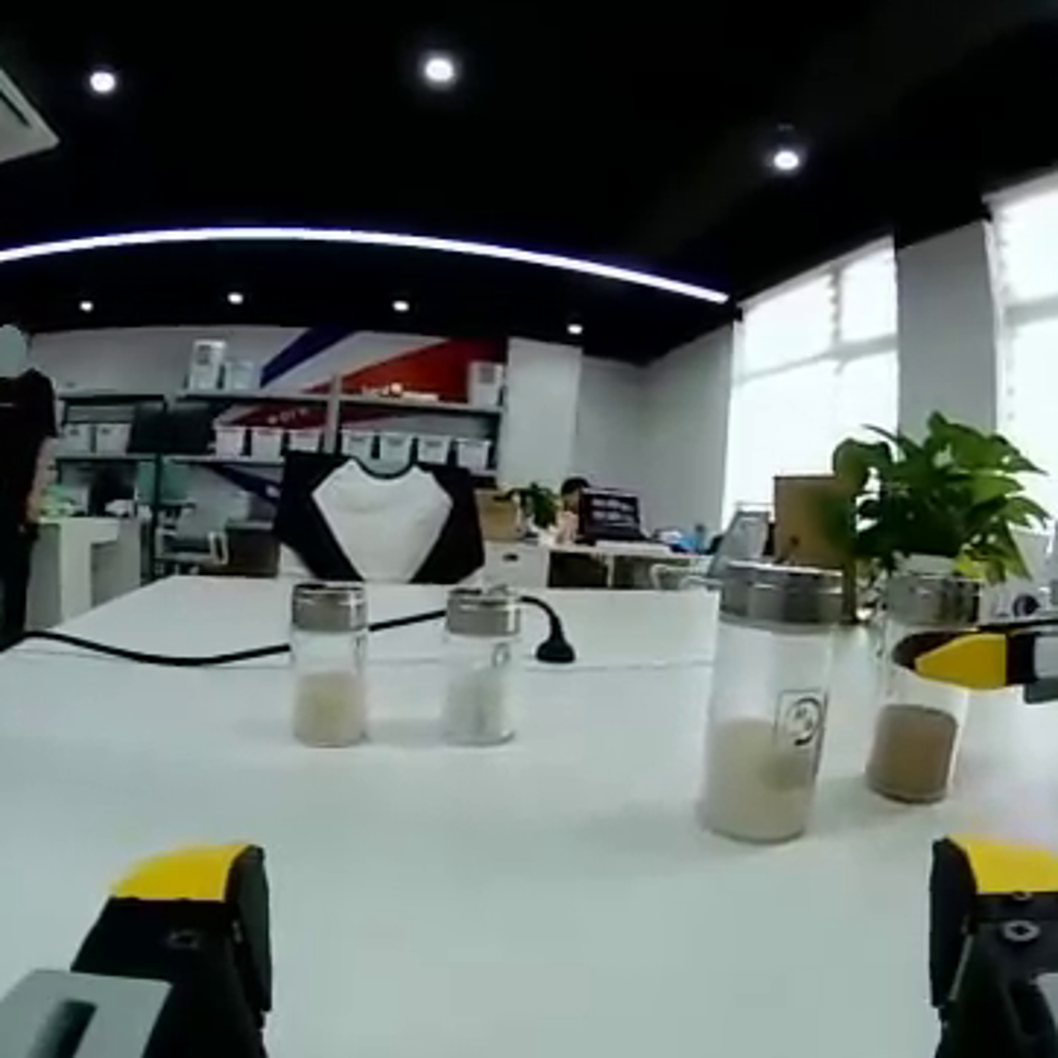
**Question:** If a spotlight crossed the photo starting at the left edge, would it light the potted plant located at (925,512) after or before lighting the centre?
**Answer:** after

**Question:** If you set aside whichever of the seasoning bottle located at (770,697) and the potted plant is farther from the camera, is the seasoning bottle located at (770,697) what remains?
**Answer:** yes

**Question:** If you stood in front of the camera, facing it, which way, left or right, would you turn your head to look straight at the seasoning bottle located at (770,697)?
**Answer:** left

